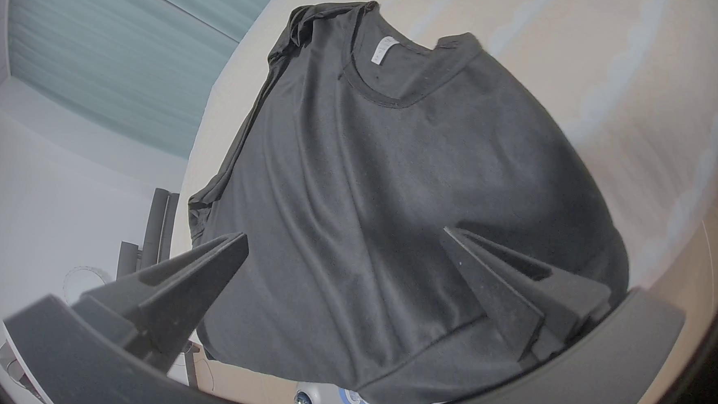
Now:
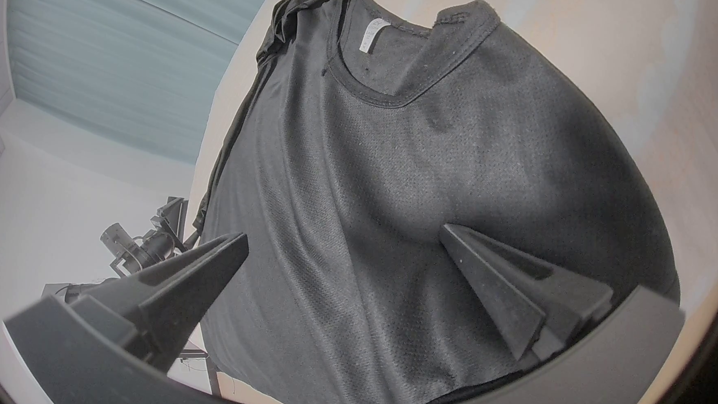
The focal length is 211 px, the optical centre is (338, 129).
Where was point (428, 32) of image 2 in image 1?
[429, 52]
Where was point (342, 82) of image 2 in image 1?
[355, 86]
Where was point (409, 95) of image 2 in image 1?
[412, 99]
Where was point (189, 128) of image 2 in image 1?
[183, 121]
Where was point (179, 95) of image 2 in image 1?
[176, 88]
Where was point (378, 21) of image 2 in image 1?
[388, 38]
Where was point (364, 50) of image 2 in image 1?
[375, 62]
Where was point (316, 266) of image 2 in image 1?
[329, 237]
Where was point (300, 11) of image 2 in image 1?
[316, 20]
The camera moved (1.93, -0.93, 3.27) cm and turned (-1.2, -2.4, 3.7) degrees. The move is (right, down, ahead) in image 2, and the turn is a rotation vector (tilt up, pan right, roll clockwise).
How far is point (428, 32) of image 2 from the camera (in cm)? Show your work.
In image 1: (429, 52)
Lens distortion: too large to triangulate
Estimated depth: about 12.0 cm
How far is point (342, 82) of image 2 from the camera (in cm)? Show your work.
In image 1: (355, 86)
Lens distortion: small
With the camera's turn undone = (355, 86) rotated by (1.2, 2.4, -3.7) degrees = (361, 80)
Shift in x = 361 - 342 = 19 px
Pixels from centre = 361 - 338 = 23 px
Depth = (focal length * move right - pixels from centre * move ahead) / shift = (211 * 1.93 - 23 * 3.27) / 19 = (407.23 - 75.21) / 19 = 332.02 / 19 = 17.5 cm
